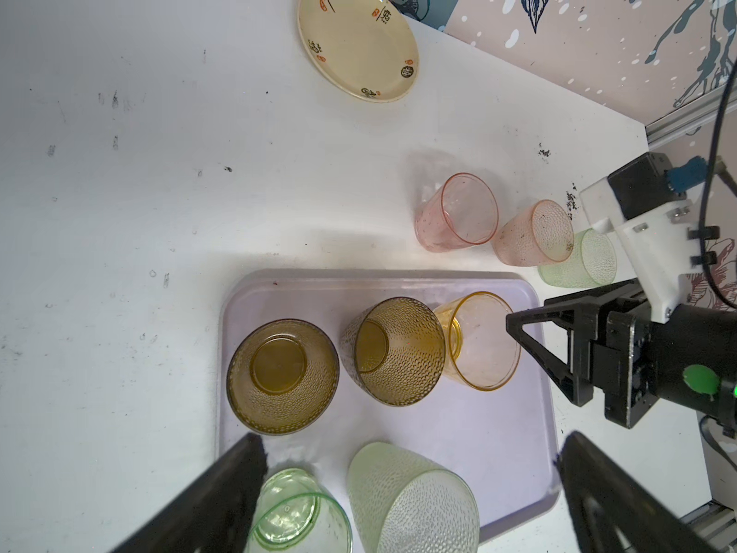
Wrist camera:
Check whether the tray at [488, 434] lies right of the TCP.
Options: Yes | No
Yes
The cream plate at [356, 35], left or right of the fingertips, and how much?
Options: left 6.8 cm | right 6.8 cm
left 6.8 cm
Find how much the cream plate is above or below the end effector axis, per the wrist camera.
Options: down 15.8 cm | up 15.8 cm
up 15.8 cm
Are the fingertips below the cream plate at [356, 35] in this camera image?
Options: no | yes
yes
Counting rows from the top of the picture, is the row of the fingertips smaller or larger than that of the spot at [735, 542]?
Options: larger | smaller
smaller
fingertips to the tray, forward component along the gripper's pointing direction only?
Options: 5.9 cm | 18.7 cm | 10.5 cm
18.7 cm
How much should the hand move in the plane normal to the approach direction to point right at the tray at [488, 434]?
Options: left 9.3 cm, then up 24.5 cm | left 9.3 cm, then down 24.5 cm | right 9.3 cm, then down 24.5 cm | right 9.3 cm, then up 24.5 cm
right 9.3 cm, then down 24.5 cm
